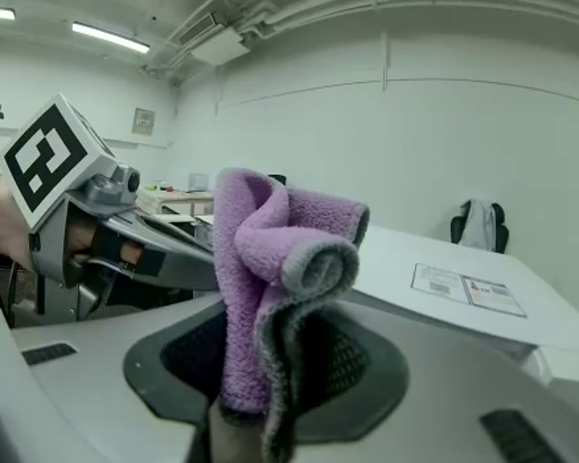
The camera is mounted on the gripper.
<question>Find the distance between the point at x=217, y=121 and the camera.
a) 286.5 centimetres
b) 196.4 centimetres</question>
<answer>a) 286.5 centimetres</answer>
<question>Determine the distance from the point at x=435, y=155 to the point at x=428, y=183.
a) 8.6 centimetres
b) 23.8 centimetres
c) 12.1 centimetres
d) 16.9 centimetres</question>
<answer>b) 23.8 centimetres</answer>
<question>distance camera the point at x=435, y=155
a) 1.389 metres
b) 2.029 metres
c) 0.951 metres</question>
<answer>a) 1.389 metres</answer>
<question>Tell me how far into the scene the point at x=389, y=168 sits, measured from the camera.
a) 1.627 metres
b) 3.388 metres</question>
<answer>a) 1.627 metres</answer>
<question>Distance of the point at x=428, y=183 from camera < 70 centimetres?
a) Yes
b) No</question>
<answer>b) No</answer>
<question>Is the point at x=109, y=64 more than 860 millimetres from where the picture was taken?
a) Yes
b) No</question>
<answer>a) Yes</answer>
